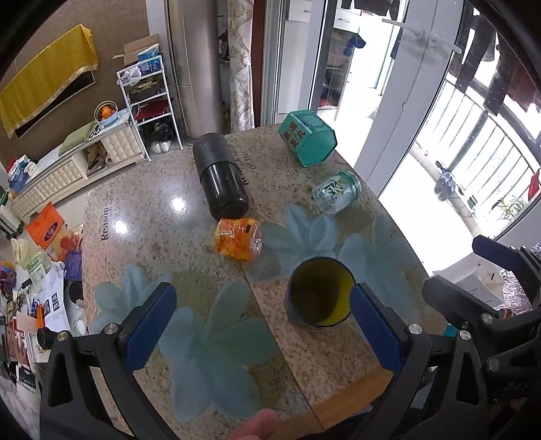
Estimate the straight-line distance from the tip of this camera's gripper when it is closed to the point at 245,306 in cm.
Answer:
19.0

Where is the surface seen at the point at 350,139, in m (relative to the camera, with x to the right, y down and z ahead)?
(0.795, -0.807, 1.730)

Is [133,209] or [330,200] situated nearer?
[330,200]

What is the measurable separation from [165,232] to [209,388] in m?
0.278

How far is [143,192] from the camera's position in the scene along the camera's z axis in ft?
1.312

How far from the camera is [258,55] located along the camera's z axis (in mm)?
1126

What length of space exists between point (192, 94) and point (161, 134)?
43.4 cm

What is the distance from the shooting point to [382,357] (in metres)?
0.066

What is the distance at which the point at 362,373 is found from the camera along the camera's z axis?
0.240 metres

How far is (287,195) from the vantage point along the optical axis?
0.406 meters

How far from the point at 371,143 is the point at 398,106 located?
20.9 cm

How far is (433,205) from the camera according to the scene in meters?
1.455

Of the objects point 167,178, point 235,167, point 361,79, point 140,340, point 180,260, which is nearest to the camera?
point 140,340

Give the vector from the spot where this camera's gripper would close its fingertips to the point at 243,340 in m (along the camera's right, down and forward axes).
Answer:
(-0.033, 0.133, 0.139)

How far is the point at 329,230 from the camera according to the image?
37.0 cm

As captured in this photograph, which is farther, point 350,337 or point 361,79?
point 361,79

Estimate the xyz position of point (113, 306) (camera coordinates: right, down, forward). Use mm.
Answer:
(-271, 144, 272)

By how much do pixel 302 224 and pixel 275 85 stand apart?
148.3 cm

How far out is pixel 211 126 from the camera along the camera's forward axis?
1.530 metres

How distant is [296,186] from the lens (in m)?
0.420

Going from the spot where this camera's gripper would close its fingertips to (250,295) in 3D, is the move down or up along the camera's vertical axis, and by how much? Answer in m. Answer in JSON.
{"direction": "down", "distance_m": 0.073}

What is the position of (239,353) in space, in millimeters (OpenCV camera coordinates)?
(-39, 186, 259)

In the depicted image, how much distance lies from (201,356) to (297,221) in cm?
28.1

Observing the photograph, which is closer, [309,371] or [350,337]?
[309,371]

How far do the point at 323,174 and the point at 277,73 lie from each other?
1.343 metres

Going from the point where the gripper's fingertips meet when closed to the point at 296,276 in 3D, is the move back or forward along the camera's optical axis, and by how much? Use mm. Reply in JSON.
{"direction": "forward", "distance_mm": 92}

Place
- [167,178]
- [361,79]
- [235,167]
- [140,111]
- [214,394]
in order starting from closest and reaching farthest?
[214,394], [235,167], [167,178], [140,111], [361,79]
